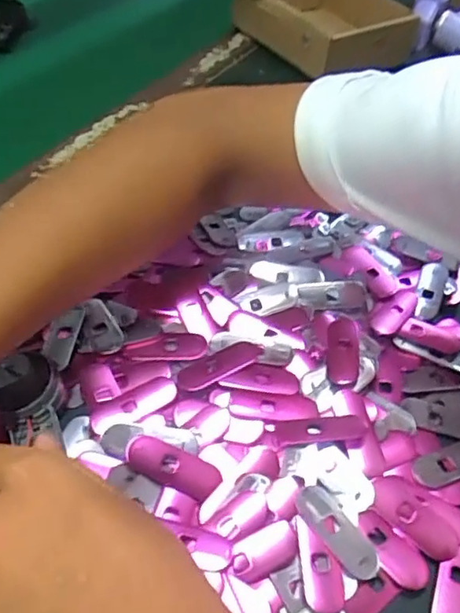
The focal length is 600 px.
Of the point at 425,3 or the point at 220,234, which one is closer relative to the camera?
the point at 220,234

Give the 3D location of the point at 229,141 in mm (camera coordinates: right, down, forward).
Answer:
(0, -90, 328)

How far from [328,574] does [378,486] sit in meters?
0.055

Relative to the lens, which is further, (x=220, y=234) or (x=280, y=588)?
(x=220, y=234)

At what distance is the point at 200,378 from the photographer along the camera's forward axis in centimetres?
34.1

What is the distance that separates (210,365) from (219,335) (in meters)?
0.021

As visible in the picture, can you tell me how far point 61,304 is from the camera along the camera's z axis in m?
0.295

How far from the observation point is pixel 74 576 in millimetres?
199

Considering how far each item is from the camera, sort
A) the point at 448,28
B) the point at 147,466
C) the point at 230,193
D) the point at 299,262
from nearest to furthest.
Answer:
the point at 147,466, the point at 230,193, the point at 299,262, the point at 448,28

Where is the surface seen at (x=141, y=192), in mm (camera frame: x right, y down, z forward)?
(-45, -58, 309)

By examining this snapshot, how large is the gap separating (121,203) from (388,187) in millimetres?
133

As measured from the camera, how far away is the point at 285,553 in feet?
0.929

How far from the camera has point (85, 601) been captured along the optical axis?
0.643ft

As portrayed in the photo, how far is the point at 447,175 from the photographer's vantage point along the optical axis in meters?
0.280

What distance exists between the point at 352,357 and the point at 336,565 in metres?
0.120

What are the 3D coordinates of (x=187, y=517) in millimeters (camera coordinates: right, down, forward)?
(-21, 103, 295)

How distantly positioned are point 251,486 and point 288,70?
1.630 feet

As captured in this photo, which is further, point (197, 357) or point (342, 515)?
point (197, 357)

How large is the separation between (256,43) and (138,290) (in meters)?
0.410

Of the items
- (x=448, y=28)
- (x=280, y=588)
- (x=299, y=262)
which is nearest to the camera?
(x=280, y=588)

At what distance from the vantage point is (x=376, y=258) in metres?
0.421

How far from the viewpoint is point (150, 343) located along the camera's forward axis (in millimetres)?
358

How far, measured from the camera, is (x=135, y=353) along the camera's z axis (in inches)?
13.95
